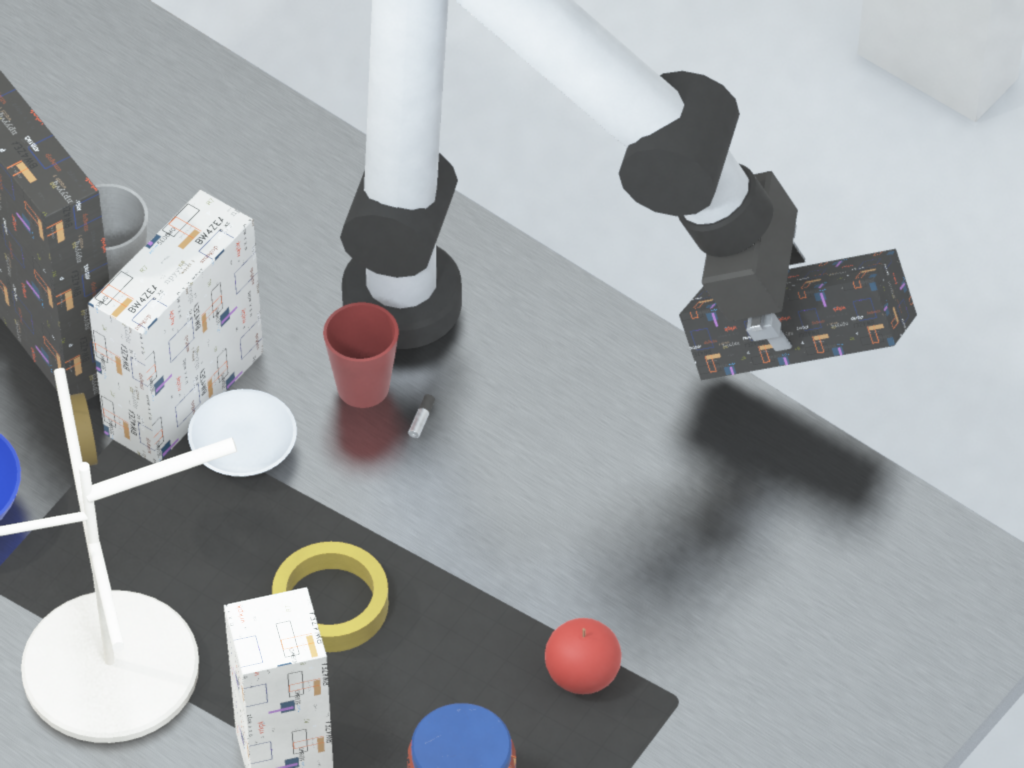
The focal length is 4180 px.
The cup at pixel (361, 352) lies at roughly 3.78 m from the camera.
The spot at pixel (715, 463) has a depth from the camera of 3.73 m.
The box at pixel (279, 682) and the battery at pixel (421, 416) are 0.43 m apart.
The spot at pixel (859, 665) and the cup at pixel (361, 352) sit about 0.54 m from each other.
